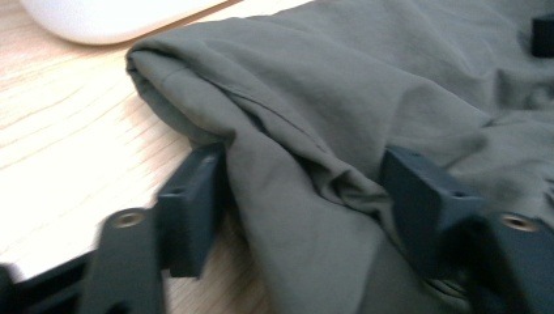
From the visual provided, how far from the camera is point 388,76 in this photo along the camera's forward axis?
0.103 meters

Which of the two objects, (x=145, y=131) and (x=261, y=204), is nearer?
(x=261, y=204)

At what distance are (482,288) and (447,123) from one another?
64mm

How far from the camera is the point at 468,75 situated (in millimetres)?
122

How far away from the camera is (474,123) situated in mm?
109

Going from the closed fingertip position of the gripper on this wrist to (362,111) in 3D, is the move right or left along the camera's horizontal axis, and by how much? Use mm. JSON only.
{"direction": "right", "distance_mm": 19}

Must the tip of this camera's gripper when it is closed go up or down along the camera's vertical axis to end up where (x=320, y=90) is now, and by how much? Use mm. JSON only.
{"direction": "up", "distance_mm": 29}

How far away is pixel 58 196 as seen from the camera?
9.9cm

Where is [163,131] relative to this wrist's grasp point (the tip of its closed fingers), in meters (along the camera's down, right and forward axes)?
(-0.017, -0.057, 0.005)

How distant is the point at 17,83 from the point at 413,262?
6.64 inches

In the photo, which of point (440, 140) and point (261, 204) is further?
point (440, 140)

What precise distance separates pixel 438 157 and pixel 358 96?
0.037 metres

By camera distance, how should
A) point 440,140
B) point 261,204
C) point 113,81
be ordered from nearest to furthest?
point 261,204 → point 440,140 → point 113,81

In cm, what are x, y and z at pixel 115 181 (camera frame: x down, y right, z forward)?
(0.9, -5.9, 10.5)

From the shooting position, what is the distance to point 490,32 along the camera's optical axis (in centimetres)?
15.2

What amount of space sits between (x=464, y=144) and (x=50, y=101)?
166 mm

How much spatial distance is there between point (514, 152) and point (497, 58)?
2.60 inches

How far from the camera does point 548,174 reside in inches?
3.70

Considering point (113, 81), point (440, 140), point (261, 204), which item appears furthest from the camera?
point (113, 81)

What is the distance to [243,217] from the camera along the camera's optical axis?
0.082m

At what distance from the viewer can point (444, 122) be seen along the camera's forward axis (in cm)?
10.6

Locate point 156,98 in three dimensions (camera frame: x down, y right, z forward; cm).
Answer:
(-2.0, -4.2, 10.0)

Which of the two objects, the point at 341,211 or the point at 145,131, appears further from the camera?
the point at 145,131

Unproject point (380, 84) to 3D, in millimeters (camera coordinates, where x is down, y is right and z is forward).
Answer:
(-26, 38, 101)

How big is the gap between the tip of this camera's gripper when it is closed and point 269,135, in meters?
0.029

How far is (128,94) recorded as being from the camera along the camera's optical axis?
0.125 meters

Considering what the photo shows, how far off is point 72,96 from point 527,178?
177 mm
